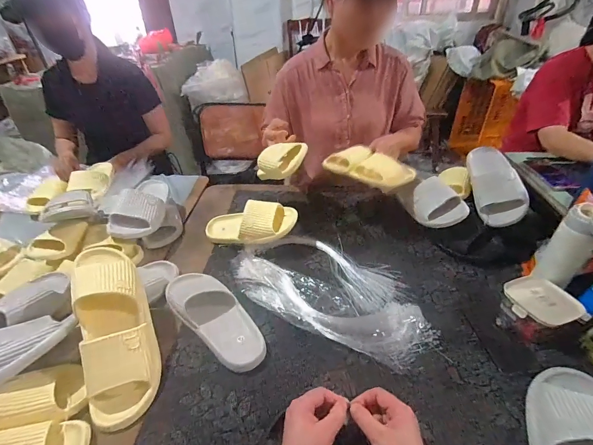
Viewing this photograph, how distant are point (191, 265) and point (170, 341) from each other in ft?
0.698

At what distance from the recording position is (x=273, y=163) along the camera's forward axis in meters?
0.744

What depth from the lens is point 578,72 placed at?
3.545 feet

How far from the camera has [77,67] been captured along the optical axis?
1118 millimetres

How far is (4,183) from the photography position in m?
1.069

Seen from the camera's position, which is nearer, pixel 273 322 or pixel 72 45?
pixel 273 322

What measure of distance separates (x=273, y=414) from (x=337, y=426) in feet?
0.430

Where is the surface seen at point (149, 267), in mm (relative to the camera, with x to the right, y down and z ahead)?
(-338, 104, 728)

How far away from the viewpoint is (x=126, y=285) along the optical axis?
56.2 cm

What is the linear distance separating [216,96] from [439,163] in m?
1.804

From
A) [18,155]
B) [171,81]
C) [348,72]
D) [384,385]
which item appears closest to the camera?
[384,385]

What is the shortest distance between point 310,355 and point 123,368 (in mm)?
316

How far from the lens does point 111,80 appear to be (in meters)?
1.175

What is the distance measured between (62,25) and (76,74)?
0.498 feet

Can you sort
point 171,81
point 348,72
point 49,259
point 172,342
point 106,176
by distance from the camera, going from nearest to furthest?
1. point 172,342
2. point 49,259
3. point 348,72
4. point 106,176
5. point 171,81

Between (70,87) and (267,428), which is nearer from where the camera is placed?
(267,428)

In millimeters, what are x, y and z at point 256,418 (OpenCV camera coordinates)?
(-63, 310, 499)

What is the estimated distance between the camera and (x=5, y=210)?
0.982 m

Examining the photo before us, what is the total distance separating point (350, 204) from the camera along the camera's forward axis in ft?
3.259

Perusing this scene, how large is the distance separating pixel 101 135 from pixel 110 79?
0.764 feet

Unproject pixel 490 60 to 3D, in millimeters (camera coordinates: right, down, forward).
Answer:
(1367, -1141, 2217)

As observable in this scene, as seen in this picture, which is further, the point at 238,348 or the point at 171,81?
the point at 171,81

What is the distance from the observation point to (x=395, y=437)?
38.6cm
